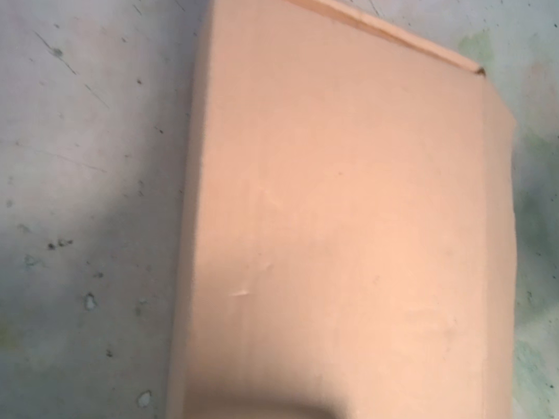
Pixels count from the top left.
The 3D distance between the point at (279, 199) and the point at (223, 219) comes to 0.017 metres.
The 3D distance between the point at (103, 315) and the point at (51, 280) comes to 0.019 metres.
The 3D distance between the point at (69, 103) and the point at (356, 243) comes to 0.105 metres.
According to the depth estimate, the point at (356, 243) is 0.108 metres from the camera.
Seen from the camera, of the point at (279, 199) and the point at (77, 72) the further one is the point at (77, 72).
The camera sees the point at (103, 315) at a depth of 0.112 metres.
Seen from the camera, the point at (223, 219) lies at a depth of 0.093 metres.
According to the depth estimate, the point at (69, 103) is 0.121 metres from the camera.
